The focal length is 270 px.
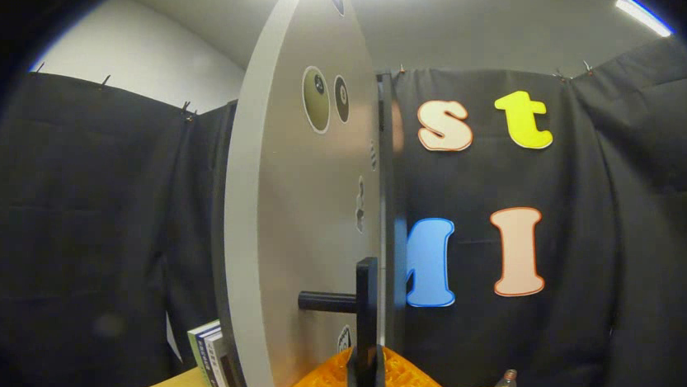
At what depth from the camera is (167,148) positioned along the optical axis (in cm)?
103.8

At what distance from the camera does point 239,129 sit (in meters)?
0.10

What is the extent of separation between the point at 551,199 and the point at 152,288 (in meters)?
1.52

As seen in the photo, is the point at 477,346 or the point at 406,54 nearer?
the point at 477,346

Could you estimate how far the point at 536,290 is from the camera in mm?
614

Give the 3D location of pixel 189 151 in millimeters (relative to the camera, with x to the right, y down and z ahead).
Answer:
(-709, -254, 1097)

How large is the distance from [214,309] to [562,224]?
4.309 ft

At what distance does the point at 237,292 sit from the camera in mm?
89

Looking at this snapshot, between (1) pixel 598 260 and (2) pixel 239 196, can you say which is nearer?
(2) pixel 239 196

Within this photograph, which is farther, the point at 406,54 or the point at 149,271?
the point at 406,54

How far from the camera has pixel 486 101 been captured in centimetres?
80.4

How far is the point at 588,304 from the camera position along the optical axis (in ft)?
1.72

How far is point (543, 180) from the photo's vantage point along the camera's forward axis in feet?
2.25

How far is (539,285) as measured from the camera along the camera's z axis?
614 millimetres

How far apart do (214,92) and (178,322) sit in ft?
5.05

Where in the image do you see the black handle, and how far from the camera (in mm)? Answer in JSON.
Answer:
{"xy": [365, 297], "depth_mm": 107}

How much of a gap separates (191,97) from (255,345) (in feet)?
5.70

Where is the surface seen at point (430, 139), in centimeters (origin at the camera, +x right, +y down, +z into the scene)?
(27.5, -20.8, 83.3)
